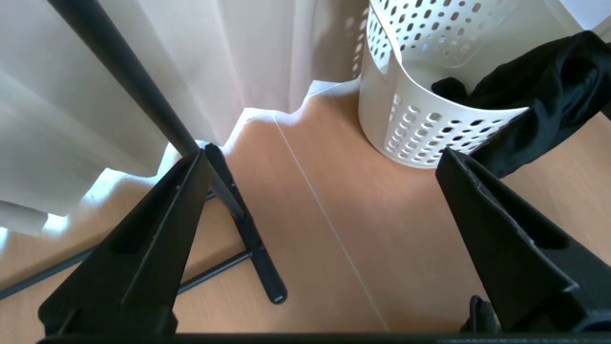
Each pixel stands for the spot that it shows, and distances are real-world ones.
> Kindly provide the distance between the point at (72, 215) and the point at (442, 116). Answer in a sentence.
The distance separating the point at (72, 215) and the point at (442, 116) is roughly 83.9 centimetres.
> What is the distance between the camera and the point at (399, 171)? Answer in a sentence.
The photo places the point at (399, 171) at a depth of 78.7 centimetres.
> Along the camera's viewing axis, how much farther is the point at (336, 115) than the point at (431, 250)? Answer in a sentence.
The extra depth of the point at (336, 115) over the point at (431, 250) is 13.3 centimetres.
